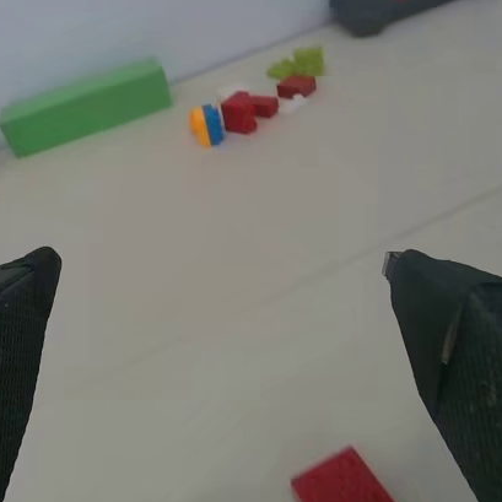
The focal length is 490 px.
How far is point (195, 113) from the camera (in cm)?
49.0
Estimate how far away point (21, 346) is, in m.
0.081
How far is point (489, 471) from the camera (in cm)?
7.0
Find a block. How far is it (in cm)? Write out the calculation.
Pixel: (90, 106)
Endpoints: (3, 134), (166, 80)
Apparent size = sqrt((166 - 3)**2 + (134 - 80)**2) = 172 px
Physical size ~ 20.4 cm
Depth = focal length * physical size / apparent size = 490 * 20.4 / 172 = 58.1 cm
